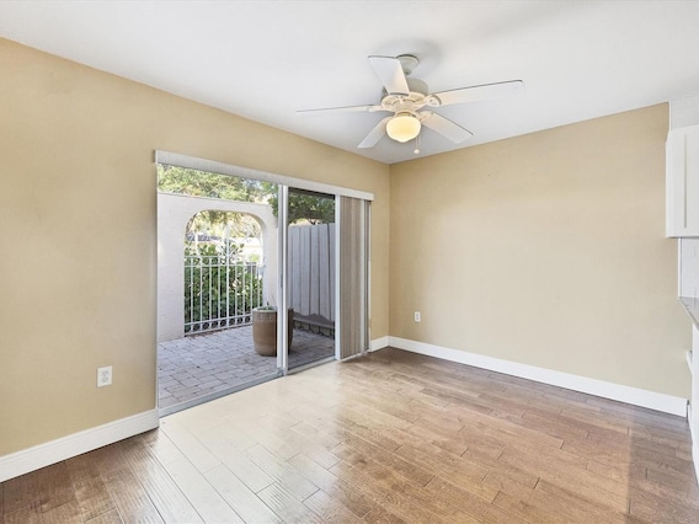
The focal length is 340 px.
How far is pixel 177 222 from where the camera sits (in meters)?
5.00

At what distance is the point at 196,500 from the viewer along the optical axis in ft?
5.72

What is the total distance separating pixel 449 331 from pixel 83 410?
11.2 feet

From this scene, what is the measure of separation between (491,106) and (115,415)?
11.9 feet

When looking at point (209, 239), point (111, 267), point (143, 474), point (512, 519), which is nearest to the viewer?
point (512, 519)

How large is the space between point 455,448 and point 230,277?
440cm

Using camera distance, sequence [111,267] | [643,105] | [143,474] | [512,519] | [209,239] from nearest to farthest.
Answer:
[512,519]
[143,474]
[111,267]
[643,105]
[209,239]

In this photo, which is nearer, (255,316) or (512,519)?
(512,519)

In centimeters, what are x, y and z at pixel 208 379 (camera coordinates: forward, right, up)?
(339, -141, -117)

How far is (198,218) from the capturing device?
536 cm

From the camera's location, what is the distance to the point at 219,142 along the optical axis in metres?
2.86

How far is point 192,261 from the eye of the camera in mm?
5215

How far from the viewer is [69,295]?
2147 millimetres

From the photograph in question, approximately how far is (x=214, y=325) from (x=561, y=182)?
5.03 metres

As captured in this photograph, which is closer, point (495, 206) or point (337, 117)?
point (337, 117)

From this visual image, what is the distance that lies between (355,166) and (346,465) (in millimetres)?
3143

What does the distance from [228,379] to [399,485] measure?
2.14 metres

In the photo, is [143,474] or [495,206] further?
[495,206]

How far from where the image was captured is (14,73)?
6.43 feet

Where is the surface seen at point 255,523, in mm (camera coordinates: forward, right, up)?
(1594, -442, -1225)

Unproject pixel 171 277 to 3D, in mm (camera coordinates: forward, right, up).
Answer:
(4950, -2589, -222)

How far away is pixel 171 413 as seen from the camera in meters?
2.66

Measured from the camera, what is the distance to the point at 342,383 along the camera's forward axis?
3.29 metres
